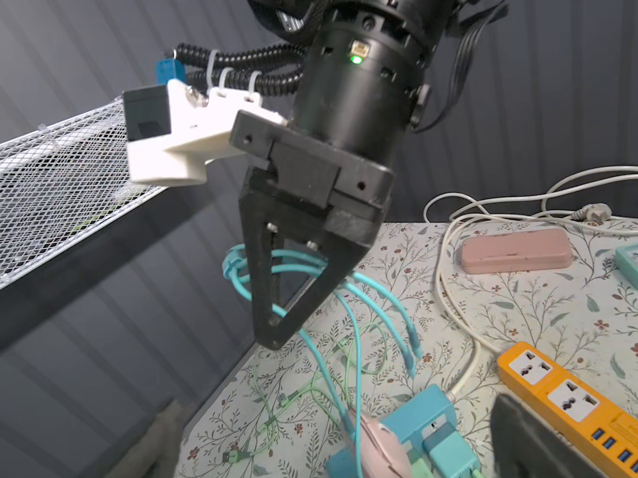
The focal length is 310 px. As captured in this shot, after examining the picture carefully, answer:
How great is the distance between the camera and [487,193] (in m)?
0.675

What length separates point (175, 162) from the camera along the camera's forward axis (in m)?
0.163

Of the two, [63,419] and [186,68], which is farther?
[63,419]

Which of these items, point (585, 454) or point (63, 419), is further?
point (63, 419)

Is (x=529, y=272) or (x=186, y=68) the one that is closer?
(x=186, y=68)

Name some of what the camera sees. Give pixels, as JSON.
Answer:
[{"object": "pink wireless mouse", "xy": [384, 461]}]

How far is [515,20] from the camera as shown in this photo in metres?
0.484

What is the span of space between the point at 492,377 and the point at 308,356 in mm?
298

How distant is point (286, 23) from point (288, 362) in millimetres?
526

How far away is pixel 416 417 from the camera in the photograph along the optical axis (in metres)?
0.354

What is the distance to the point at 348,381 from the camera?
0.489 metres

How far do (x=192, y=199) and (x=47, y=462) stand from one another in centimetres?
40.5

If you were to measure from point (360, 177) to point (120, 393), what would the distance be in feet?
1.879

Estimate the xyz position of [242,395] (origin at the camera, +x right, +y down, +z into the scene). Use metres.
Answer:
(-0.132, 0.256, 0.557)

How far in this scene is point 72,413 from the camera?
1.533 feet

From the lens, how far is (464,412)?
0.384 meters

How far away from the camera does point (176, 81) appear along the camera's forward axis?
0.161 meters

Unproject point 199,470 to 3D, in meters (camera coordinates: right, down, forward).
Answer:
(-0.176, 0.323, 0.478)
